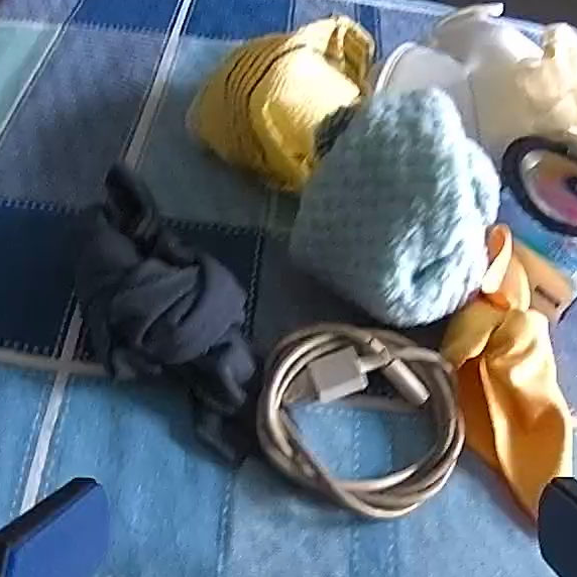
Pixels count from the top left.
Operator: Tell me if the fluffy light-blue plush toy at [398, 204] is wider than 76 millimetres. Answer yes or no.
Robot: No
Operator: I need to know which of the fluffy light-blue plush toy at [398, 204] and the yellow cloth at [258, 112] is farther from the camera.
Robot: yellow cloth
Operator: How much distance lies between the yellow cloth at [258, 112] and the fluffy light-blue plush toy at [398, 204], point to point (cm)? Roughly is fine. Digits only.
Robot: 7
